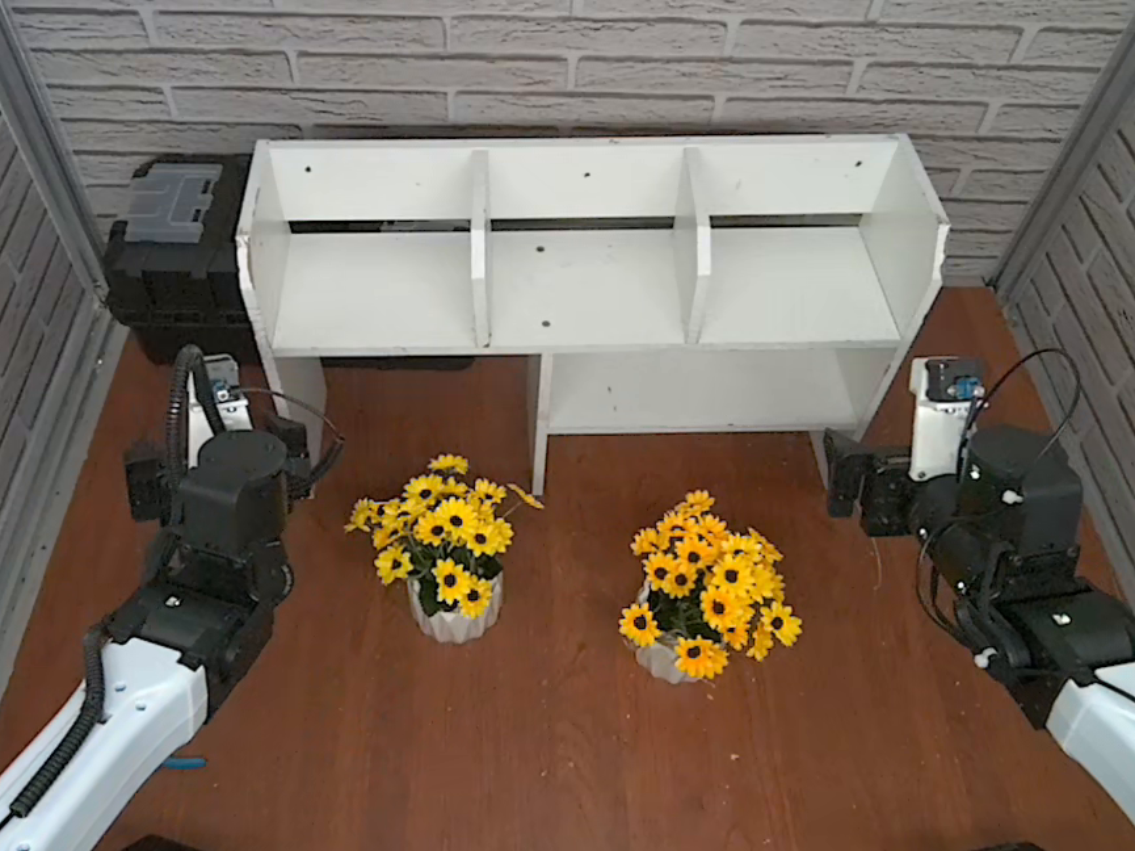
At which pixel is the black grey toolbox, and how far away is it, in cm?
(172, 267), 102.6 cm
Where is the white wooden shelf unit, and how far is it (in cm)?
(659, 280), 89.4 cm
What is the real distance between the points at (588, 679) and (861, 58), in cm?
71.8
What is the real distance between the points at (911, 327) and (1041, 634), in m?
0.34
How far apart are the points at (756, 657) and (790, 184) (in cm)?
42.5
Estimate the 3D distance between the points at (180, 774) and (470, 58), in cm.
77.2
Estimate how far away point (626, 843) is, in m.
0.81
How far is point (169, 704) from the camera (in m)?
0.54
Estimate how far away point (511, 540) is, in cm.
84.4
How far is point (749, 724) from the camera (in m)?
0.88
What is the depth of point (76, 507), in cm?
102.0
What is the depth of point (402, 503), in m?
0.84
